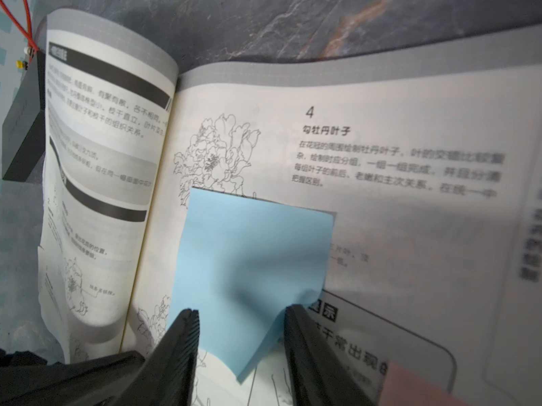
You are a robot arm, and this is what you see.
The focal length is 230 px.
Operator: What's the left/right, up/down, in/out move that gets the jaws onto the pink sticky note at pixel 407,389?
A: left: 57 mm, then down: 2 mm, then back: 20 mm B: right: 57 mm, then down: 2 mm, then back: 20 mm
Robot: B
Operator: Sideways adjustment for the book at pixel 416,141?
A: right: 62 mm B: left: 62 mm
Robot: A
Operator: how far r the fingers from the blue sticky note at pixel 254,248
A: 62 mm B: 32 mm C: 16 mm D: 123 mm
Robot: B
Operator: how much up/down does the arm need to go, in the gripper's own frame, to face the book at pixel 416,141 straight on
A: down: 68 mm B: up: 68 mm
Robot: B
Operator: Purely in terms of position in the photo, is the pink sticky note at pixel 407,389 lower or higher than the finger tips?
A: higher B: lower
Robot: B
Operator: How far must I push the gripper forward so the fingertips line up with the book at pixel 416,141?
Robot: 19 mm.
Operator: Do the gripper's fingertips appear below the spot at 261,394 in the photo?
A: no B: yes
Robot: A
